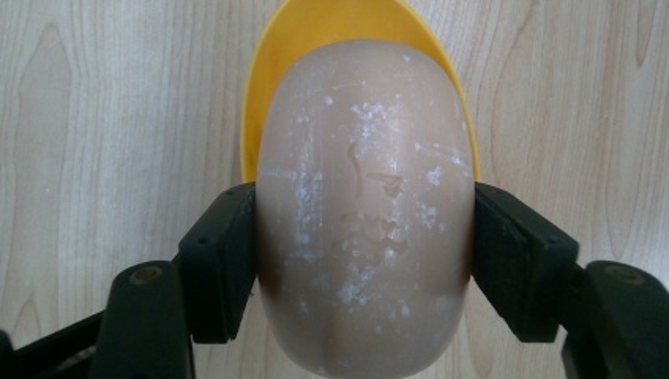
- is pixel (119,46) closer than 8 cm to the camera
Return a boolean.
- False
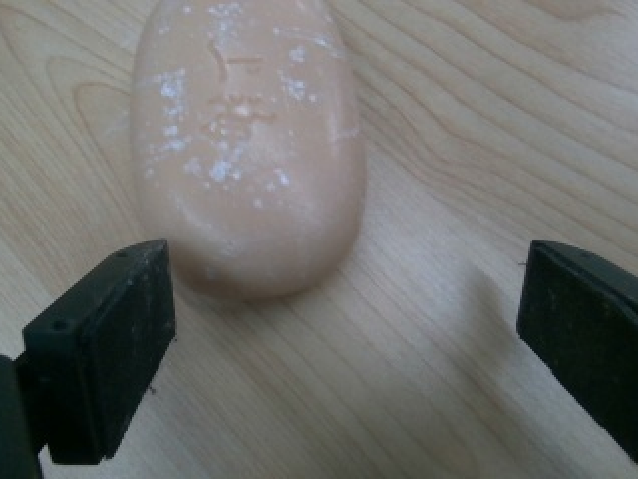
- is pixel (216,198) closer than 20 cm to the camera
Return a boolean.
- True
